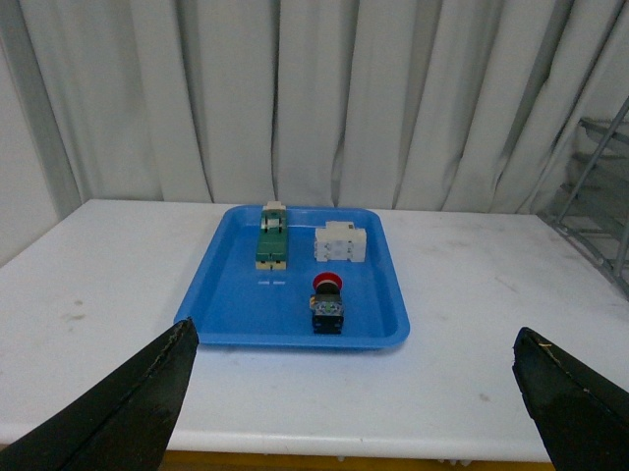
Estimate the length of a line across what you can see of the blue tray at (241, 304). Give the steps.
Real size: about 26.1 cm
Edges: (195, 275), (396, 279)
Size in the image = sqrt((396 - 195)^2 + (279 - 275)^2) = 201 px
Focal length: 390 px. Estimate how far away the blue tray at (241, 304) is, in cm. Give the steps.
Depth = focal length * real size / size in the image = 390 * 26.1 / 201 = 50.6 cm
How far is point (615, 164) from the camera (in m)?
0.586
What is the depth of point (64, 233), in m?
0.653
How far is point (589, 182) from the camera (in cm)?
63.1
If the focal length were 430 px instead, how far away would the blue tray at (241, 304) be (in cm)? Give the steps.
Depth = focal length * real size / size in the image = 430 * 26.1 / 201 = 55.8 cm
